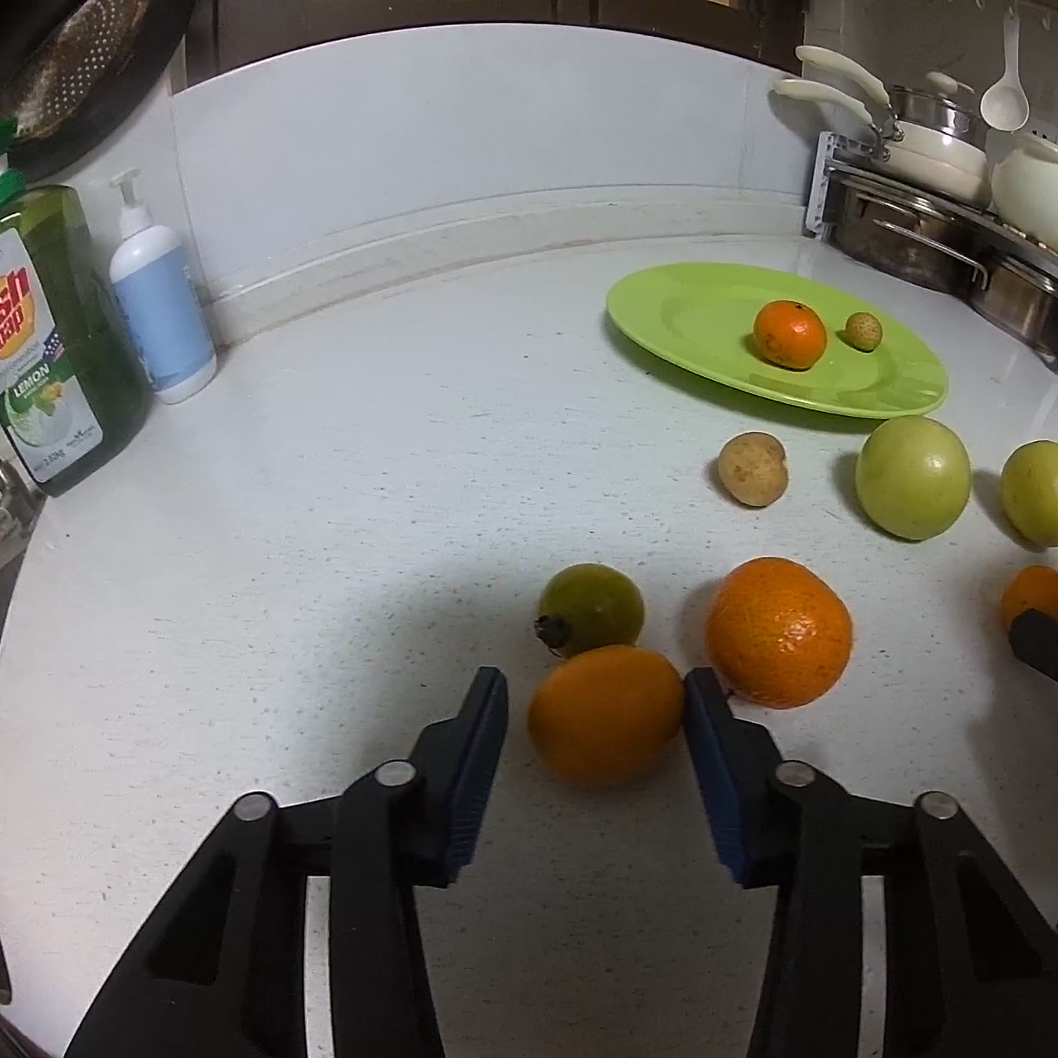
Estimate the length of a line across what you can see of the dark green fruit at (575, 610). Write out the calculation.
Physical size ~ 2.9 cm
Endpoints: (536, 619), (641, 596)
Apparent size = sqrt((641 - 536)**2 + (619 - 596)**2) = 107 px
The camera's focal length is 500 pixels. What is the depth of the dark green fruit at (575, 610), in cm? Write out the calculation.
Distance = focal length * physical size / apparent size = 500 * 2.9 / 107 = 13.6 cm
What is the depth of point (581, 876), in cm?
10.3
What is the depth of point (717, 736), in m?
0.090
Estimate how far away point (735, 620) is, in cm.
11.6
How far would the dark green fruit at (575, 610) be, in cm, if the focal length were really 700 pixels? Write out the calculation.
Distance = focal length * physical size / apparent size = 700 * 2.9 / 107 = 19.0 cm
